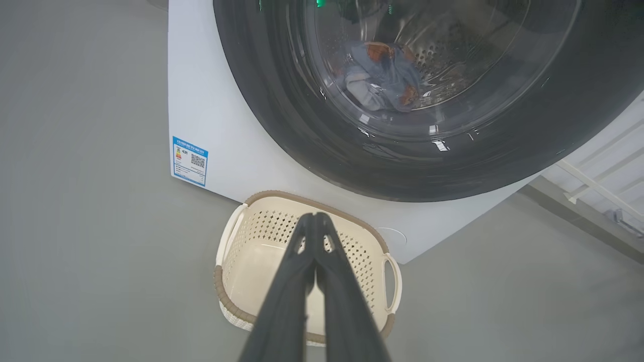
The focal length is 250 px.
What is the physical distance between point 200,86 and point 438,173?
1.232ft

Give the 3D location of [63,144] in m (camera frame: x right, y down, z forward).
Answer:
(-0.525, -0.063, 0.472)

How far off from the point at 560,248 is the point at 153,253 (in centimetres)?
148.2

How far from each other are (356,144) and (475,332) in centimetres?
57.8

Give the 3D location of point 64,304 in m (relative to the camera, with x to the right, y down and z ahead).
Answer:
(-0.368, 0.184, 0.325)

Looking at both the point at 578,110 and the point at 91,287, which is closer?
the point at 578,110

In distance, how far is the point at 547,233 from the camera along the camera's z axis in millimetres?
1083

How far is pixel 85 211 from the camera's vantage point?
41.4 centimetres

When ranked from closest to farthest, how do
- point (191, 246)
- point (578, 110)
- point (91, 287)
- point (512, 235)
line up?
point (578, 110)
point (91, 287)
point (191, 246)
point (512, 235)

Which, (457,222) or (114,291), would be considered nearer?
(114,291)

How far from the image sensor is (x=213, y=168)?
478 mm

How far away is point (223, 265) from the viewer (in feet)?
1.107

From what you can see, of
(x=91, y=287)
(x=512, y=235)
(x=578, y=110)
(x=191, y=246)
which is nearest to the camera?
(x=578, y=110)

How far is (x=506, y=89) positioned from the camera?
32.2 centimetres

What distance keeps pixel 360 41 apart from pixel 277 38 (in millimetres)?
146

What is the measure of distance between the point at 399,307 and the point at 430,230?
0.625ft

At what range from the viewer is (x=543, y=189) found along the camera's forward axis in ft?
4.120

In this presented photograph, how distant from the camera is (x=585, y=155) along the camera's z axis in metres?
1.150

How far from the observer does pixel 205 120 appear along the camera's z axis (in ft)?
1.333

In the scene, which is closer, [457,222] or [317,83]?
[317,83]

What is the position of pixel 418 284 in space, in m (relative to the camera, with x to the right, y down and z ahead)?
(0.237, 0.272, 0.610)

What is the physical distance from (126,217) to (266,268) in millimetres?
276

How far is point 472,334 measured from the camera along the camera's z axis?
22.60 inches
